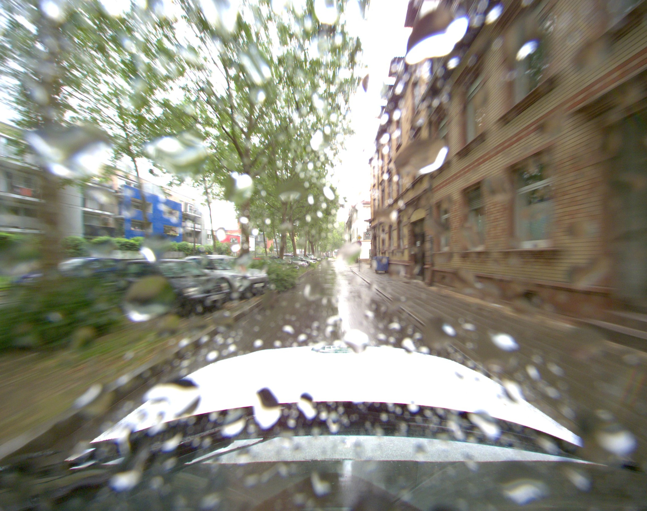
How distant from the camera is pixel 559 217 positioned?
4.77 meters

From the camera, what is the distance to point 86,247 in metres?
22.3

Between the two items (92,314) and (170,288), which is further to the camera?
(170,288)

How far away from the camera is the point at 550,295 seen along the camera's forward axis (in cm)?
495

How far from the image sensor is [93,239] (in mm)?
24001

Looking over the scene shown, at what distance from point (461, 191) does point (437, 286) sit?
3.88 meters

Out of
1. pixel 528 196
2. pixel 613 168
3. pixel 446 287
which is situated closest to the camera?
pixel 613 168

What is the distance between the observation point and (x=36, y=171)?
152 inches

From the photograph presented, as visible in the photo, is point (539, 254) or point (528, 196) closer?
point (539, 254)

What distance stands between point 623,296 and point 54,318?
358 inches

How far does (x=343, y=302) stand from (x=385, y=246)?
532 inches

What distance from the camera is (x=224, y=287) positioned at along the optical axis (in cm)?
709

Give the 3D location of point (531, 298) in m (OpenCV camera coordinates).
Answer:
(4.89, 1.04, 5.81)

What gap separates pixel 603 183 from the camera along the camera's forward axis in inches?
158

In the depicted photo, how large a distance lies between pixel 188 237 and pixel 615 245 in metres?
49.7

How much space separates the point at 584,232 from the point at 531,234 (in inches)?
68.4

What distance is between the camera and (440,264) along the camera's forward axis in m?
9.89

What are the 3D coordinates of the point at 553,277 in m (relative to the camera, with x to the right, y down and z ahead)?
(4.56, 0.46, 4.90)

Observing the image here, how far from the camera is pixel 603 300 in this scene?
3999 mm

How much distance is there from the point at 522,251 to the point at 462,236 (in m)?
2.77

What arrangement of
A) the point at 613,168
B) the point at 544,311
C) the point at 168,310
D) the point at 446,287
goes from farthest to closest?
1. the point at 446,287
2. the point at 168,310
3. the point at 544,311
4. the point at 613,168

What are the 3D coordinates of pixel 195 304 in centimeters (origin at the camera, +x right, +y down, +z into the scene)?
(-343, 128, 625)

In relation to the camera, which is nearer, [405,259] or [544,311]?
[544,311]
